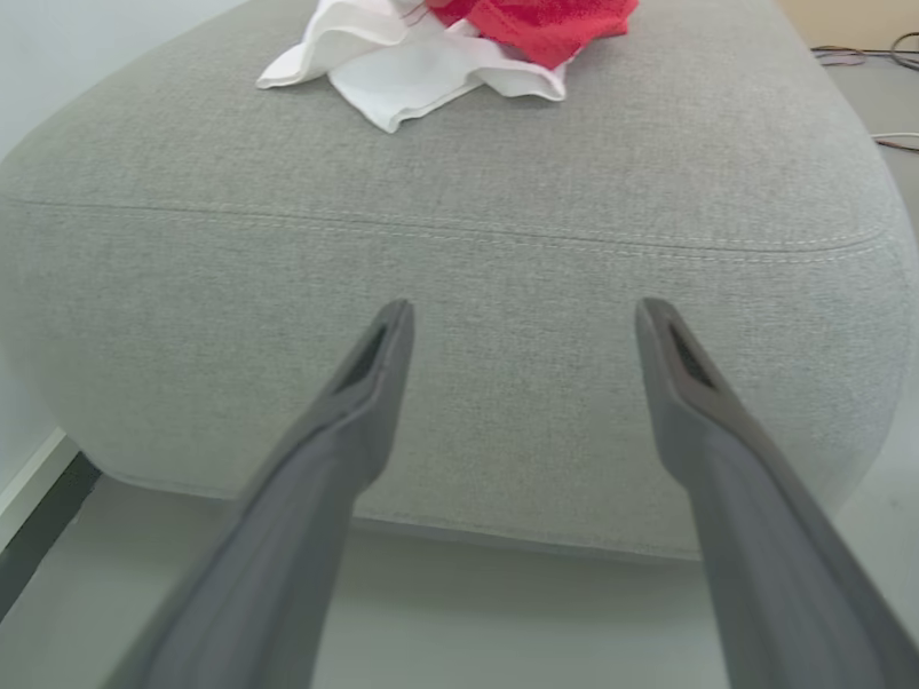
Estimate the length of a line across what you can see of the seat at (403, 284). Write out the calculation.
True size ≈ 50.7 cm
Edge pixels: (11, 364), (895, 184)
Apparent size = sqrt((895 - 11)^2 + (364 - 184)^2) = 902 px
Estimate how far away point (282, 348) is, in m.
0.279
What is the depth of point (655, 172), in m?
0.269
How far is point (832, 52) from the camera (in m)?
1.264
